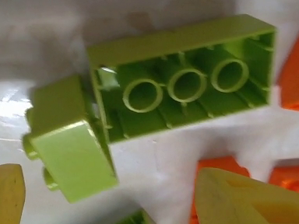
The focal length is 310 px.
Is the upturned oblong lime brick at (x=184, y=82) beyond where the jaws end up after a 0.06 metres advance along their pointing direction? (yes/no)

No.

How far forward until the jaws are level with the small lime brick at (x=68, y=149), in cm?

0.6 centimetres.

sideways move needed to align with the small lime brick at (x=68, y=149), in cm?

1.3 centimetres to the left.

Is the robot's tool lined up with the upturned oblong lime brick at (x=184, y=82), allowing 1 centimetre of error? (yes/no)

No.

